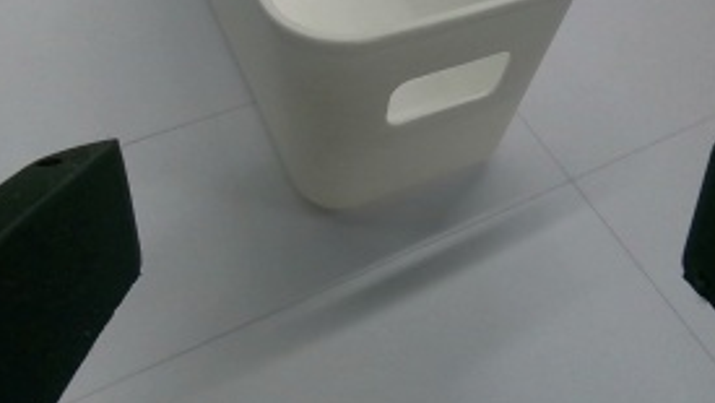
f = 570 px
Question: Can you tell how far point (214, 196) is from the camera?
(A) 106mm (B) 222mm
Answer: (B)

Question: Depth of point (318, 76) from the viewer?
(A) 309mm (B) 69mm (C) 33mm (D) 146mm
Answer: (D)

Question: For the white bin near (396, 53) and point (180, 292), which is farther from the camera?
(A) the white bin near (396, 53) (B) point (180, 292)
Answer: (B)

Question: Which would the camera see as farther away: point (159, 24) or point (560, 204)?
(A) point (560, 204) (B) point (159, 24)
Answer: (B)

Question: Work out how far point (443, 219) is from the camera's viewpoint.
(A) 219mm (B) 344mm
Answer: (A)

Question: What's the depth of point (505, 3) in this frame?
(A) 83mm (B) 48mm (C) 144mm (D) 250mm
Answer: (C)

